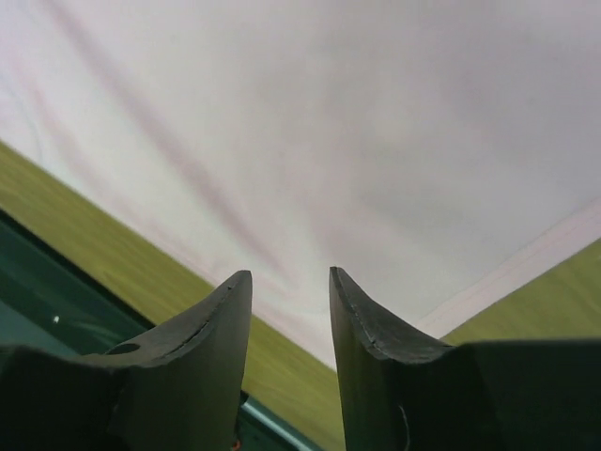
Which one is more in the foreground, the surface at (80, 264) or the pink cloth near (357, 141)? pink cloth near (357, 141)
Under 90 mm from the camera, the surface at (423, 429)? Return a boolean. true
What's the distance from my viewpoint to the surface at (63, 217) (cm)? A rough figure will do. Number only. 29
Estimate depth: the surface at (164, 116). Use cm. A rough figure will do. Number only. 21
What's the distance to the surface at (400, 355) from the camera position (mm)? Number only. 64
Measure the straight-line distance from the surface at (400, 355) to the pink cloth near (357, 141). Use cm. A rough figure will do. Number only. 14
